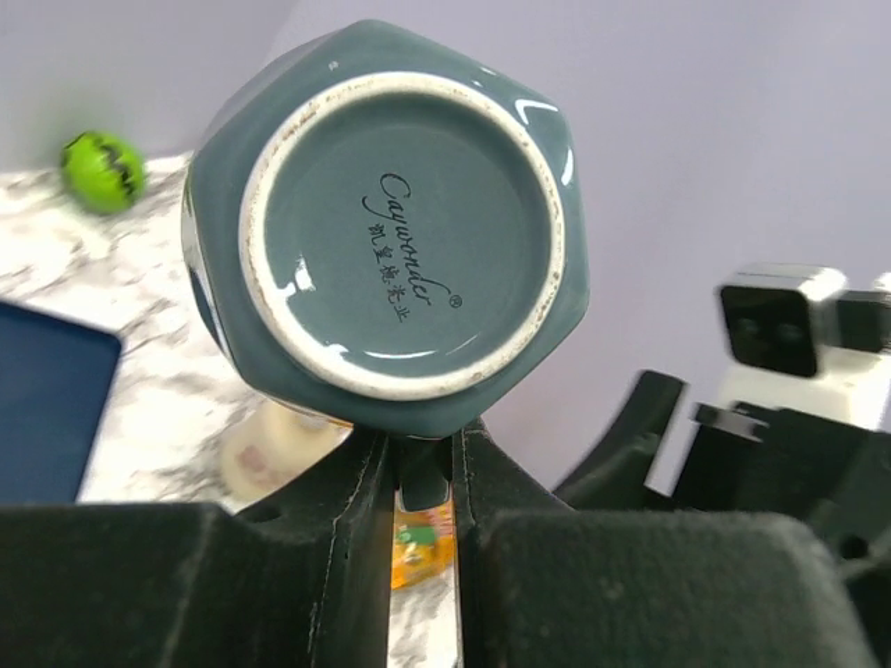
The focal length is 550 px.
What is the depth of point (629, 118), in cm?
51.2
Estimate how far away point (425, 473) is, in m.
0.115
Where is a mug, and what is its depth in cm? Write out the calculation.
Position in the image: (384, 247)
Endpoints: (302, 407), (475, 61)
Size in pixels = √((475 − 302)² + (407 − 61)²) = 387 px
Physical size ≈ 6.1 cm
Depth = focal length × physical size ÷ size in pixels = 550 × 6.1 ÷ 387 = 8.7 cm
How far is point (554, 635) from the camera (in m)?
0.029
